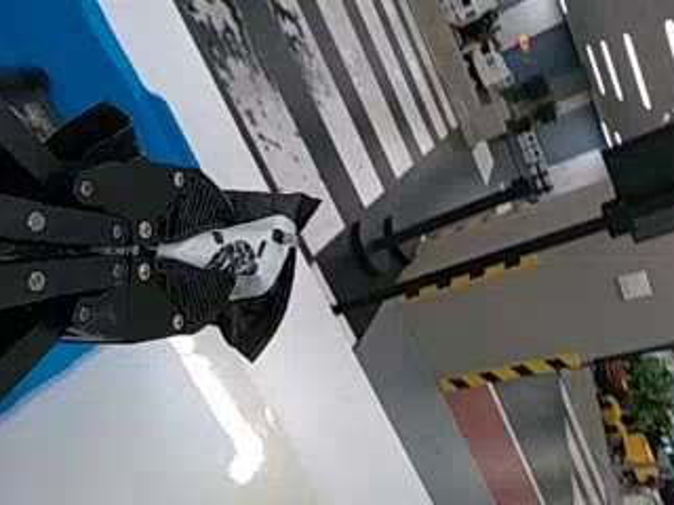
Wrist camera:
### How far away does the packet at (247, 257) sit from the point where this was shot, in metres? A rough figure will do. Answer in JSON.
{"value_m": 0.19}

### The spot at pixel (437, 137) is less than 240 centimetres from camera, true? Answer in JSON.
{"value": false}

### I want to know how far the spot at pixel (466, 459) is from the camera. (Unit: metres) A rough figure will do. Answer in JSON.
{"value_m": 2.69}

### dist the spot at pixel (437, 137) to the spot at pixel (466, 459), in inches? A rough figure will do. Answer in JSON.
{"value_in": 127}

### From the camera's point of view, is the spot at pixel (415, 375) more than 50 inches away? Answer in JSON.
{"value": true}

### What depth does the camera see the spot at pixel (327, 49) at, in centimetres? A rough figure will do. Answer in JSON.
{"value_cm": 286}

